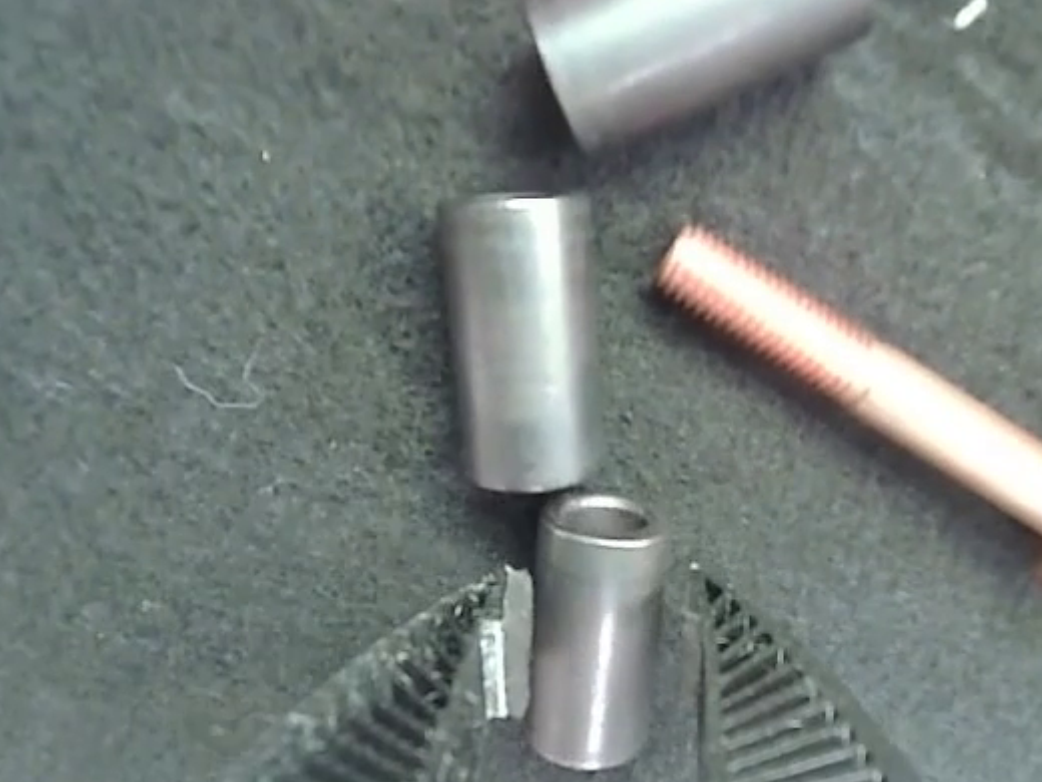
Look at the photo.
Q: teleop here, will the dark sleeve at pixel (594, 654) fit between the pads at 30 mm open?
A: yes
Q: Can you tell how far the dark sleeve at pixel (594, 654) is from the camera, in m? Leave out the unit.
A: 0.118
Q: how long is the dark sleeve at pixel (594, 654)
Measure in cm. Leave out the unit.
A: 3.8
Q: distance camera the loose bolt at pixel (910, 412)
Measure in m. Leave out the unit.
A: 0.119
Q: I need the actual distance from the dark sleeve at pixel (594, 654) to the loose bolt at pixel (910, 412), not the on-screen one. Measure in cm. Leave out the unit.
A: 5.2
